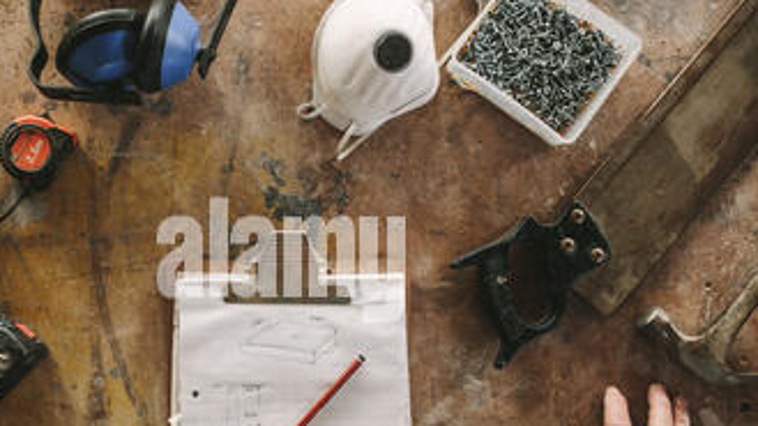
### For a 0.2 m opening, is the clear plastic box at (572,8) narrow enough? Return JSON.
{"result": true}

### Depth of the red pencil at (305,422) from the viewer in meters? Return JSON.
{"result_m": 0.869}

